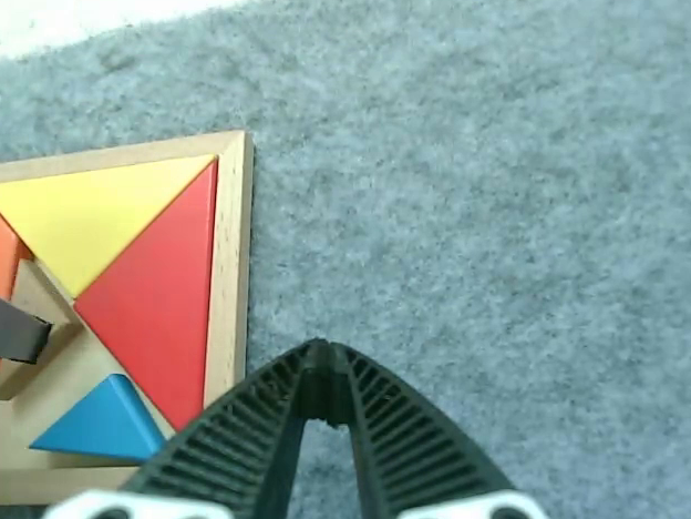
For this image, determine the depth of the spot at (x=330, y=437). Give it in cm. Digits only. 14.9
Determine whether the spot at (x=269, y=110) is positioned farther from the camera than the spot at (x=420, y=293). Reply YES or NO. YES
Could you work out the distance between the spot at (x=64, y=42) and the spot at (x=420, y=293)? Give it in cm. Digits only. 19.4
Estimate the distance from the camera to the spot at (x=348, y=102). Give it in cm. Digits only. 18.4
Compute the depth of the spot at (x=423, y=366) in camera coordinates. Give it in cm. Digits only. 15.0
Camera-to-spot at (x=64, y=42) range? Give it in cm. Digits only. 22.4
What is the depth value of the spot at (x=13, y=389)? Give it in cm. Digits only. 17.3
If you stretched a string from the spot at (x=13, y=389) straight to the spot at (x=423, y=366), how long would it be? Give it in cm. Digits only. 13.9
